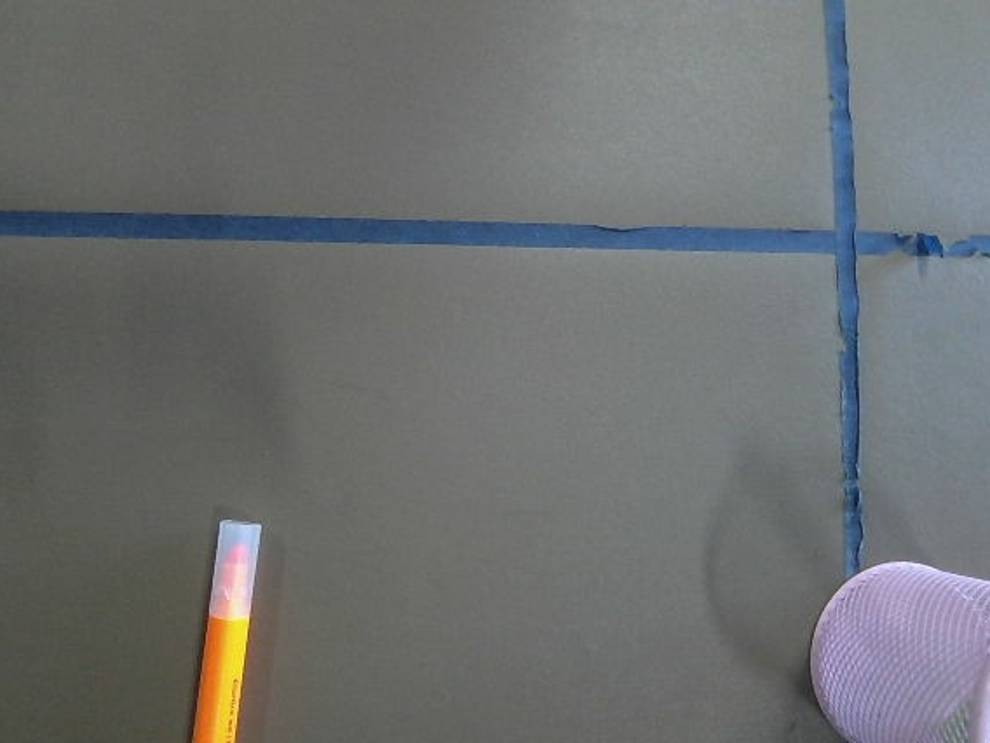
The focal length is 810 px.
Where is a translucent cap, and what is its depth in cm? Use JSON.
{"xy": [237, 539], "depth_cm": 31.2}
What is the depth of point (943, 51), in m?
0.360
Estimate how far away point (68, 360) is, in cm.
31.5
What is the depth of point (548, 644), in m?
0.328
